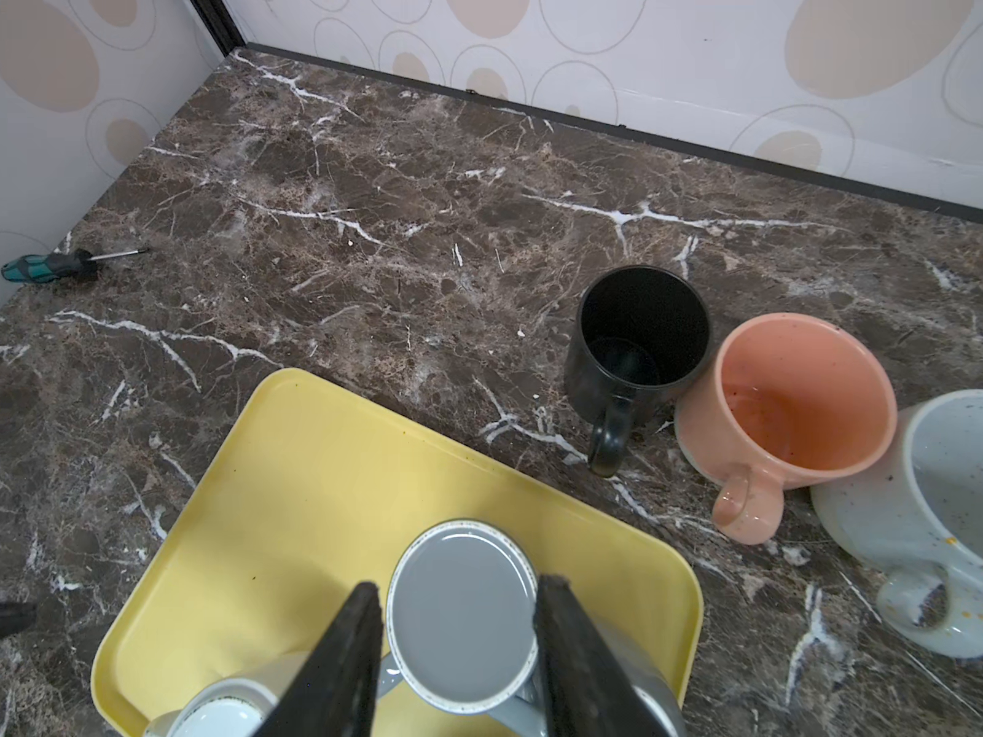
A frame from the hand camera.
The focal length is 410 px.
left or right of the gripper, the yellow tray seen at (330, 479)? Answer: Left
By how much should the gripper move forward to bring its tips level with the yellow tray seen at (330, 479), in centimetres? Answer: ~20.6 centimetres
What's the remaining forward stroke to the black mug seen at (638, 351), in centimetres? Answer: ~24.6 centimetres
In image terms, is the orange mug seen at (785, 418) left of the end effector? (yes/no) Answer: No
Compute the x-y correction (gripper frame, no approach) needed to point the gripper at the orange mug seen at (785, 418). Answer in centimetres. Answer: Right by 24.0 centimetres and down by 8.0 centimetres
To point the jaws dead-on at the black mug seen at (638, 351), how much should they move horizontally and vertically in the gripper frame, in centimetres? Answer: Right by 15.2 centimetres and down by 5.7 centimetres
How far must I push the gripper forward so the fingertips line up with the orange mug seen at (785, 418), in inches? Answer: ~7.3 inches
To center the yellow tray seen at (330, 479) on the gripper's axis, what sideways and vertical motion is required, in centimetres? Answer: Left by 10.3 centimetres and down by 14.8 centimetres
